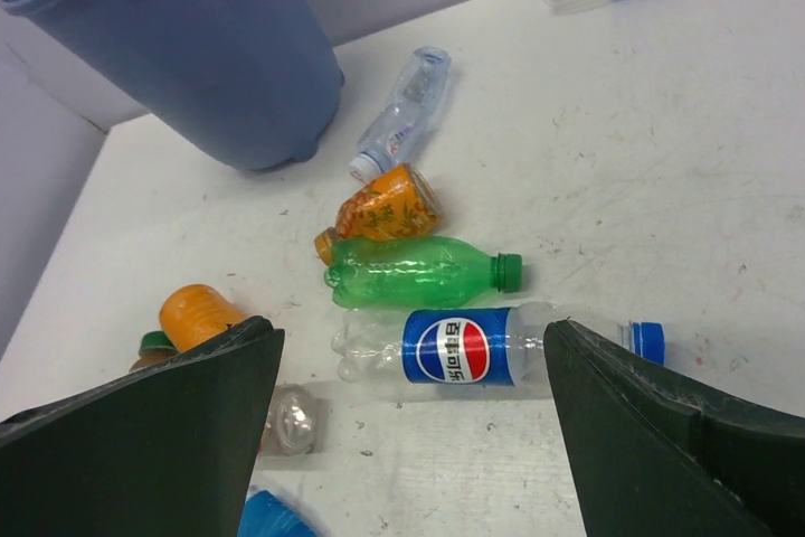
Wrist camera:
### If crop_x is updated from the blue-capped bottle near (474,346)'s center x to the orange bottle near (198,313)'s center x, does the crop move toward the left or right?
left

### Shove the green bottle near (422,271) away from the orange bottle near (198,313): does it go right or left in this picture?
right

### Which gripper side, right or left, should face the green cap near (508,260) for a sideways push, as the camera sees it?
right

